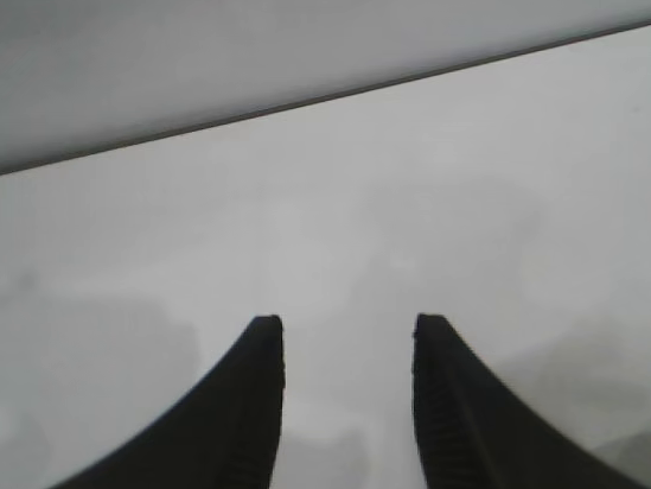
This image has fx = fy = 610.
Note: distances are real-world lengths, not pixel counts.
Quick check: how far is the point at (x=106, y=324) from the point at (x=116, y=369)? Reply in plain English.

Around 0.7 inches, point to point.

What is the depth value of the point at (x=237, y=436)? Reply in plain English.

It's 3.2 inches away.

From the camera, how far is the point at (x=106, y=324)? Reply in plain English.

The depth is 10.2 inches.

